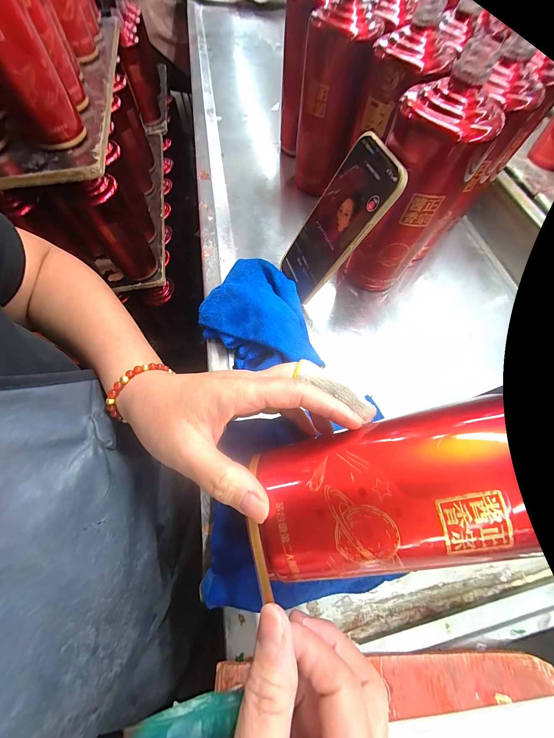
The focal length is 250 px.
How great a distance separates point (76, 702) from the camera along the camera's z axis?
14.2 centimetres

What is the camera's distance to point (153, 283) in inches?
21.22

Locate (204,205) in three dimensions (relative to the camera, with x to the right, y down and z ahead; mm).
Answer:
(-111, -250, 384)

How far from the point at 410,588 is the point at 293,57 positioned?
36.65 inches

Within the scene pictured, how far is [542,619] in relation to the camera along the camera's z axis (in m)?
0.194

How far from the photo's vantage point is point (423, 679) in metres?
0.175

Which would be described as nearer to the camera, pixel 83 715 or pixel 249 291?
pixel 83 715

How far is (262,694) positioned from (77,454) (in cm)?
15.4

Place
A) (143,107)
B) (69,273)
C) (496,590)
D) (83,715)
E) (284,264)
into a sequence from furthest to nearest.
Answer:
(143,107)
(284,264)
(69,273)
(496,590)
(83,715)

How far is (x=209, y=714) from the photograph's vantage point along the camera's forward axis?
0.104 metres

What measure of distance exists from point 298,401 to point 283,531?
71 millimetres

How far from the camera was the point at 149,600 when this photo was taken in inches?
7.32

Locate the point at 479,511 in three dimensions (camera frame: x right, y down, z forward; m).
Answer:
(0.093, 0.065, 0.115)

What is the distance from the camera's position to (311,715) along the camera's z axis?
12.7cm

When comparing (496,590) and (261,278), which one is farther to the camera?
(261,278)

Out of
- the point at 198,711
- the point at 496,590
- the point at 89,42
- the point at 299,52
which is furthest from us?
the point at 299,52

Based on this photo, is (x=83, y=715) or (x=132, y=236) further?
(x=132, y=236)

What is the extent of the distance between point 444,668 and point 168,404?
265mm

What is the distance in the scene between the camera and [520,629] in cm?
19.3

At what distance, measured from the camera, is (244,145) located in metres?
0.876

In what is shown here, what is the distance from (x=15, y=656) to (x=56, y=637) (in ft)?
0.062

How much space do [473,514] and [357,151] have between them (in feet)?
0.973

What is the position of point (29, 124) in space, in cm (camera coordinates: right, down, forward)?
(-32.0, -31.5, 32.5)
